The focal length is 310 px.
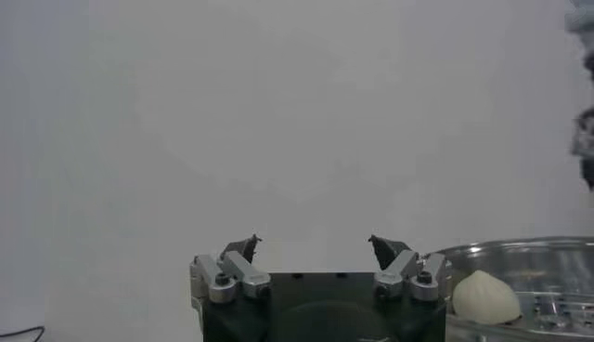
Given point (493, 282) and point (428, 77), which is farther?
point (428, 77)

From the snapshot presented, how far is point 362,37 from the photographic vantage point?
638 millimetres

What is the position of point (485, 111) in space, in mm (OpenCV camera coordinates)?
(412, -134, 666)

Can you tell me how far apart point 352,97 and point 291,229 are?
0.986ft

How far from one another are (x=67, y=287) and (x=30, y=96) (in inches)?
14.70

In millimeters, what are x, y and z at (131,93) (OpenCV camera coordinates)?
(-329, -155, 597)

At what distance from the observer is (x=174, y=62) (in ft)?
1.982

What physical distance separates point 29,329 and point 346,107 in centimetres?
74.8

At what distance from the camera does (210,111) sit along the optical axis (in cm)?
61.2

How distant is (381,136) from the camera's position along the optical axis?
644mm

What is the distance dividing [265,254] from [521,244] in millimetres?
431

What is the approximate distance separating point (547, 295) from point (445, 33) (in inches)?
20.85

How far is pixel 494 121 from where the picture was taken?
0.667 m

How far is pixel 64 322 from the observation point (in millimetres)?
581

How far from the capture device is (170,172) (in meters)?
0.605

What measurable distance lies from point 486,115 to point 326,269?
0.483m

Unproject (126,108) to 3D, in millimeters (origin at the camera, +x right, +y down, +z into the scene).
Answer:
(-338, -126, 596)

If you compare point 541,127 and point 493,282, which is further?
point 541,127

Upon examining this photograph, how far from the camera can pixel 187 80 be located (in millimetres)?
607

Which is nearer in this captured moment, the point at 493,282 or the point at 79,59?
the point at 493,282

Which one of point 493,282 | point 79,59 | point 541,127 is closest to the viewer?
point 493,282

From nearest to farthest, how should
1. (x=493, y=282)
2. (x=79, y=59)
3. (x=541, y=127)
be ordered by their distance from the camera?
(x=493, y=282) < (x=79, y=59) < (x=541, y=127)

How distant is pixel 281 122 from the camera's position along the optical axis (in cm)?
62.6
